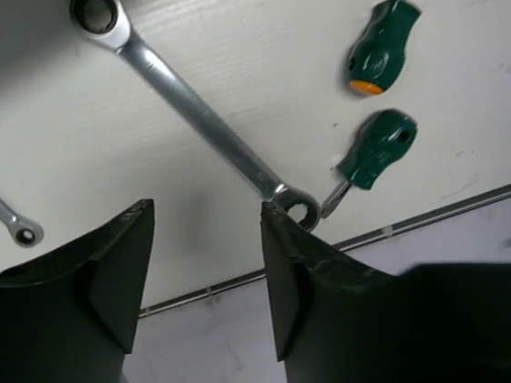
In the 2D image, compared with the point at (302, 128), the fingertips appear lower.
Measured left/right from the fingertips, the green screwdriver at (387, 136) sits 12.0 centimeters right.
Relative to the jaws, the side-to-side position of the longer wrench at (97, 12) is 7.1 centimeters left.
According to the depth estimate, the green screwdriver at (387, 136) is 24.3 centimeters from the camera.
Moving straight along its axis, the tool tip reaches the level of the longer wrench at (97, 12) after 13.2 centimeters.
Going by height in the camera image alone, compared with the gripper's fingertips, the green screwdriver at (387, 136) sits higher.
